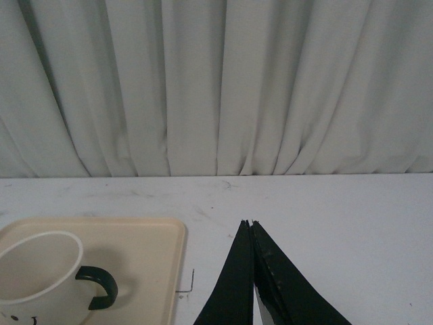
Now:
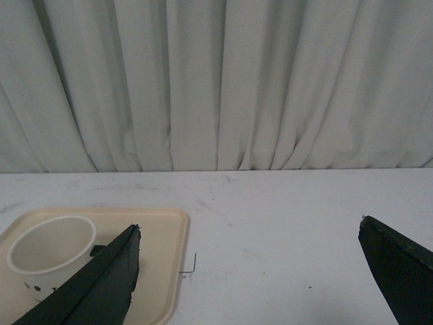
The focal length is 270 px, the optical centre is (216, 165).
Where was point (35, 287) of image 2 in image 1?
[12, 316]
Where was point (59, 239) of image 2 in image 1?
[43, 257]
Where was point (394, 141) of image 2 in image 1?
[404, 145]
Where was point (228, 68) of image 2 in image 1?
[229, 67]
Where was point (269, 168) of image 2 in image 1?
[272, 173]
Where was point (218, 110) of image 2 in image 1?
[218, 112]
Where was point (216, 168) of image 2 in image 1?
[216, 173]
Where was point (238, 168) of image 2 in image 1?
[239, 174]
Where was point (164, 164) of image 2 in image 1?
[160, 169]
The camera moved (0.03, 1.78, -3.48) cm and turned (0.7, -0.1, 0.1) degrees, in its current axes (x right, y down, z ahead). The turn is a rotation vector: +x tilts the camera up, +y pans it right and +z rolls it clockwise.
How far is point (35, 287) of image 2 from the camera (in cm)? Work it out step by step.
Same point in image 1: (12, 316)
Lens distortion: small
Corrected for the turn = (12, 316) rotated by (-0.7, 0.1, -0.1) degrees = (12, 321)
Parallax in y = 321 - 287 = 34 px
Pixels from centre = 321 - 165 = 156 px
Depth = (focal length * move down - pixels from centre * move ahead) / parallax = (270 * 1.78 - 156 * (-3.48)) / 34 = (480.6 - (-542.88)) / 34 = 1023.48 / 34 = 30.1 cm
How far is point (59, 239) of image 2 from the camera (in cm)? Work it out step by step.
Same point in image 1: (43, 257)
Lens distortion: small
Corrected for the turn = (43, 257) rotated by (-0.7, 0.1, -0.1) degrees = (43, 261)
Parallax in y = 261 - 239 = 22 px
Pixels from centre = 261 - 165 = 96 px
Depth = (focal length * move down - pixels from centre * move ahead) / parallax = (270 * 1.78 - 96 * (-3.48)) / 22 = (480.6 - (-334.08)) / 22 = 814.68 / 22 = 37.0 cm
